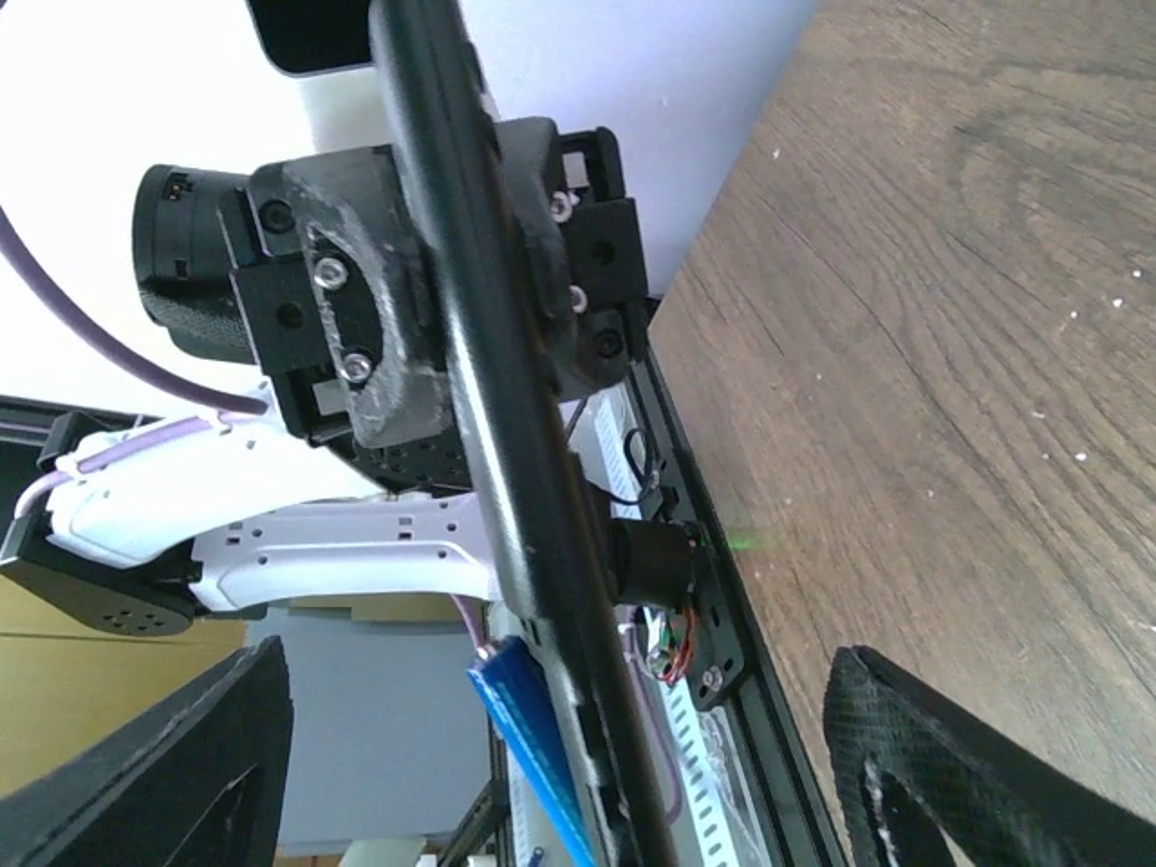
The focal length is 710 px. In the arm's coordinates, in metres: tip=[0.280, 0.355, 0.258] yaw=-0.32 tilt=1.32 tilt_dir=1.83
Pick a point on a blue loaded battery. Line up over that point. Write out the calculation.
Blue loaded battery: pixel (508, 678)
Going straight down, the gripper lands at: (601, 689)
Error right in the picture ~ -0.019 m
Error up in the picture ~ 0.003 m
Picture right, in the arm's axes = (cos(yaw), sin(yaw)) = (cos(-0.32), sin(-0.32)) = (0.949, -0.315)
Picture up, in the arm's axes = (-sin(yaw), cos(yaw)) = (0.315, 0.949)
Move = error right * picture right + error up * picture up = -0.019 * (0.949, -0.315) + 0.003 * (0.315, 0.949) = (-0.017, 0.009) m
New position = tip + move = (0.280, 0.355) + (-0.017, 0.009) = (0.263, 0.364) m
Distance to move = sqrt((-0.017)**2 + 0.009**2) = 0.019 m
Lined up before the move (within 0.02 m)? 0.019 < 0.02, so yes
